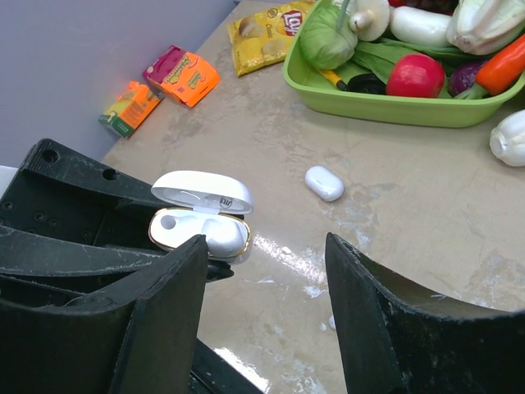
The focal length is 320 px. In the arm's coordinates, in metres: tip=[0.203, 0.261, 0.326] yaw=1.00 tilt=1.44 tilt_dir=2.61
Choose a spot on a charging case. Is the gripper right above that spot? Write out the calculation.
Charging case: at (208, 199)
Going straight down, the gripper lands at: (342, 342)
Error right in the image ≈ -0.026 m
Error up in the image ≈ 0.022 m
Image right, in the arm's axes = (cos(yaw), sin(yaw)) = (cos(1.00), sin(1.00)) = (0.540, 0.841)
Image up, in the arm's axes = (-sin(yaw), cos(yaw)) = (-0.841, 0.540)
Move = error right × image right + error up × image up = -0.026 × (0.540, 0.841) + 0.022 × (-0.841, 0.540) = (-0.033, -0.010) m
New position = tip + move = (0.203, 0.261) + (-0.033, -0.010) = (0.170, 0.251) m
Distance to move = √((-0.033)² + (-0.010)²) = 0.034 m
Lined up (within 0.02 m)? 0.034 ≥ 0.02, so no
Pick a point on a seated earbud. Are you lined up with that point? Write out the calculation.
Seated earbud: at (225, 240)
Going straight down, the gripper lands at: (342, 342)
Error right in the image ≈ -0.020 m
Error up in the image ≈ 0.004 m
Image right, in the arm's axes = (cos(yaw), sin(yaw)) = (cos(1.00), sin(1.00)) = (0.540, 0.841)
Image up, in the arm's axes = (-sin(yaw), cos(yaw)) = (-0.841, 0.540)
Move = error right × image right + error up × image up = -0.020 × (0.540, 0.841) + 0.004 × (-0.841, 0.540) = (-0.014, -0.015) m
New position = tip + move = (0.203, 0.261) + (-0.014, -0.015) = (0.189, 0.246) m
Distance to move = √((-0.014)² + (-0.015)²) = 0.021 m
Lined up (within 0.02 m)? 0.021 ≥ 0.02, so no
